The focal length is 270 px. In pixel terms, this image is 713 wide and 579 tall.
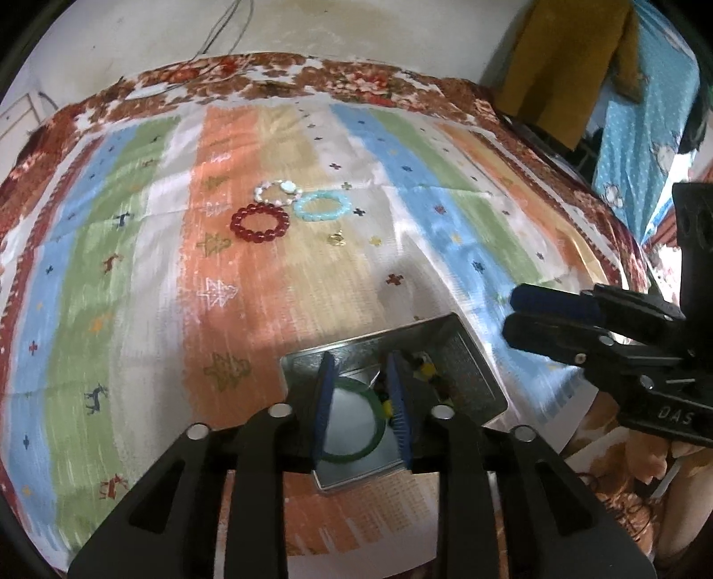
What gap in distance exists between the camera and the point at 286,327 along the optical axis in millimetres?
244

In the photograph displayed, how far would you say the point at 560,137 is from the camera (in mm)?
722

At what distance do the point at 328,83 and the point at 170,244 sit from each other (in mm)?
758

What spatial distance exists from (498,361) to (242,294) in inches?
11.07

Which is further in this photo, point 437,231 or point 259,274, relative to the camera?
point 437,231

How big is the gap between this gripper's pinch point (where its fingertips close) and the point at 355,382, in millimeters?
106

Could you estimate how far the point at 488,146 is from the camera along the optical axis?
0.754 metres

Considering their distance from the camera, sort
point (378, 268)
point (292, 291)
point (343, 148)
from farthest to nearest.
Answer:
point (343, 148) > point (378, 268) > point (292, 291)

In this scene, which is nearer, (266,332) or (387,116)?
(266,332)

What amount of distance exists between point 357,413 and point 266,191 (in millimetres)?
305

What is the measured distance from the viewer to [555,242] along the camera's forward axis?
1.591ft

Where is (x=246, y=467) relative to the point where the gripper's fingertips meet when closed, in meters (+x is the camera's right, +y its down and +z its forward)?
(-0.028, 0.007, -0.078)

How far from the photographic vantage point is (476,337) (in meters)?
0.283

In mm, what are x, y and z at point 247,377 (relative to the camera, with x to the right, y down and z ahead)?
(-95, 69, 208)

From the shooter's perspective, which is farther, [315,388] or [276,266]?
[276,266]

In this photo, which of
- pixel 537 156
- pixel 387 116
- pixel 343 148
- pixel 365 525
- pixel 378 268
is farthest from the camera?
pixel 537 156

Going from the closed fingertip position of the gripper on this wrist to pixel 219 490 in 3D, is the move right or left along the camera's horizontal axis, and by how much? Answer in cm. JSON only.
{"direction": "left", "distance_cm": 3.8}

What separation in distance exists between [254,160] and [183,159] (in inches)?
5.25

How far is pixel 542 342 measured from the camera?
9.6 centimetres

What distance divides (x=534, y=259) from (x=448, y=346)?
331 mm

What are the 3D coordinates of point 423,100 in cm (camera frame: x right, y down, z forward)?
(22.8, -71.6, 81.0)

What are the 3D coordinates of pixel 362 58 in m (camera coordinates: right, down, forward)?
(0.006, -0.945, 0.797)

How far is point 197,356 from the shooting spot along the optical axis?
201mm

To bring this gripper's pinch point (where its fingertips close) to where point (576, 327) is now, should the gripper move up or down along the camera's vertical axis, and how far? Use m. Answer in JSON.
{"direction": "up", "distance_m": 0.021}

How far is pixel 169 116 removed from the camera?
433mm

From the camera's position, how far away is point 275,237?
11.94 inches

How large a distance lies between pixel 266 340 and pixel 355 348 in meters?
0.091
